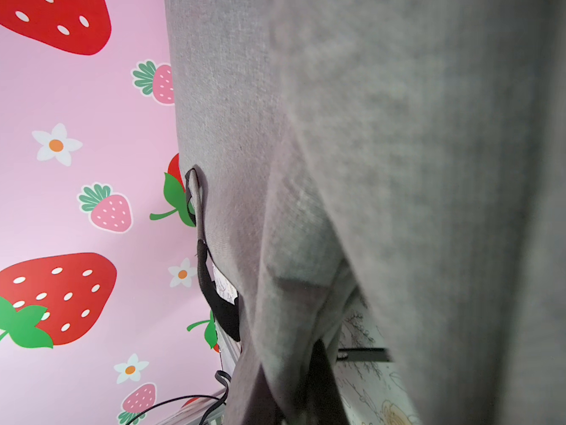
Can you tell if the point at 94,253 is closer to the camera than the point at 75,31? True or false?
False

Does the point at 33,335 sit beyond the 100 cm mark from the camera? True or false?
False

For this image, determine the depth of the point at 99,184.
52.3 cm.

Find the depth of the point at 73,165.
The depth is 49.8 cm.

What's the camera depth reading for the point at 9,189?
The camera is 46.8 cm from the point at 9,189.

Along the viewing direction, how far away is the point at 156,423?
About 68.7 cm from the camera.

Kindly provide the distance between the point at 94,253 and the point at 99,184.
It's about 12.2 cm.

